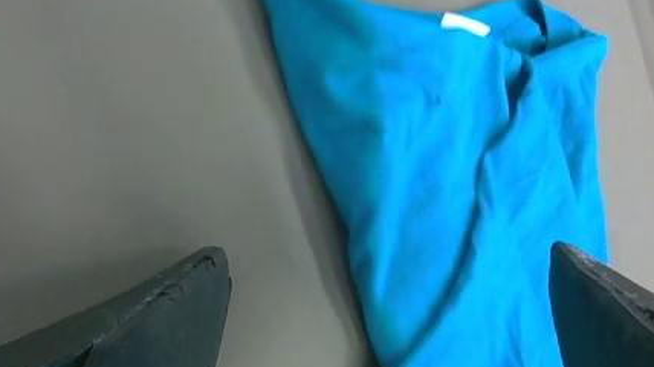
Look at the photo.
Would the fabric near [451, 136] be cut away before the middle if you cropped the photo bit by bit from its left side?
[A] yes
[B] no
B
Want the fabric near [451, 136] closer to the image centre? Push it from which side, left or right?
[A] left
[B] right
B
